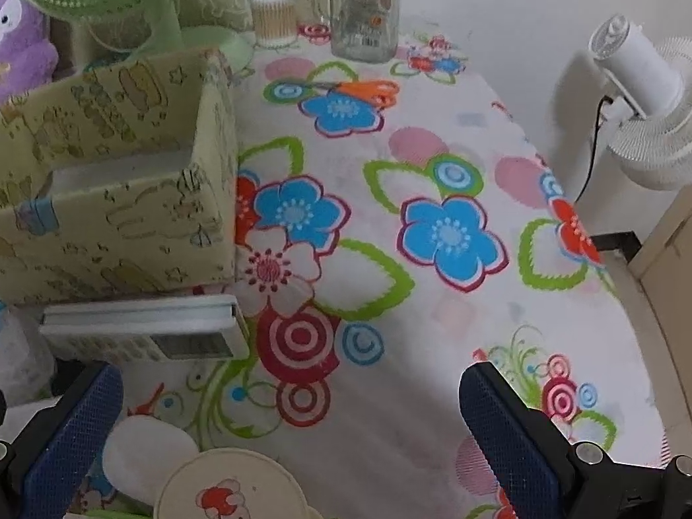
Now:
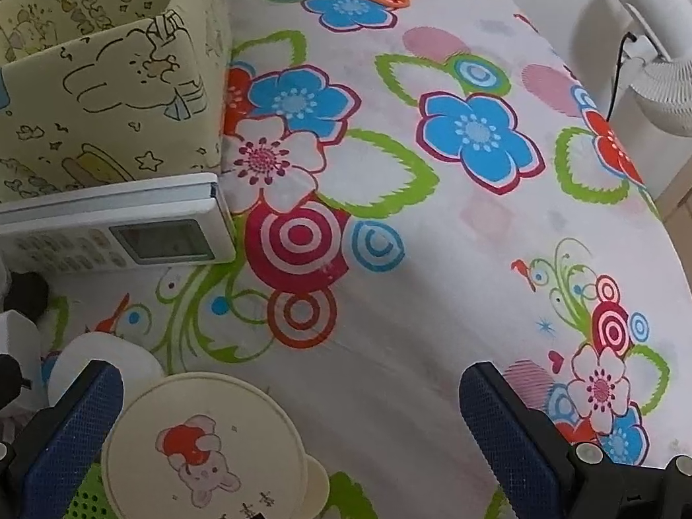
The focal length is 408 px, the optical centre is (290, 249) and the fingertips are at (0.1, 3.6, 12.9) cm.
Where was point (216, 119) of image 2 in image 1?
[230, 237]
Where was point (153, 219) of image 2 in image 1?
[187, 332]
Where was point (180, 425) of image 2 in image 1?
[214, 487]
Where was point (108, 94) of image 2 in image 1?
[144, 226]
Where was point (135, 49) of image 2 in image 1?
[167, 197]
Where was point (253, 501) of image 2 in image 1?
out of view
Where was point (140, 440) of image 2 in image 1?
[183, 498]
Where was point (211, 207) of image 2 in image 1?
[233, 324]
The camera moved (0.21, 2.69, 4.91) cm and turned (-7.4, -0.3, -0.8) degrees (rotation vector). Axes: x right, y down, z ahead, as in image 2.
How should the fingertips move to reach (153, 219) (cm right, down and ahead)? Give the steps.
In image 1: (187, 332)
Lens distortion: too large to triangulate
Estimated depth: about 15.6 cm
Right of the camera: about -5.5 cm
Down from the camera: about -1.2 cm
From the fingertips = (right, down, depth) - fingertips = (-5.5, -1.2, 15.6) - (0.1, 3.6, 12.9) = (-5.6, -4.8, 2.7) cm
Between the fingers? no
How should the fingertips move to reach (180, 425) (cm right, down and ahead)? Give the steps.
In image 1: (214, 487)
Lens distortion: too large to triangulate
Estimated depth: about 13.1 cm
Right of the camera: about -3.9 cm
Down from the camera: about 6.2 cm
From the fingertips = (right, down, depth) - fingertips = (-3.9, 6.2, 13.1) - (0.1, 3.6, 12.9) = (-4.0, 2.6, 0.2) cm
Between the fingers? no
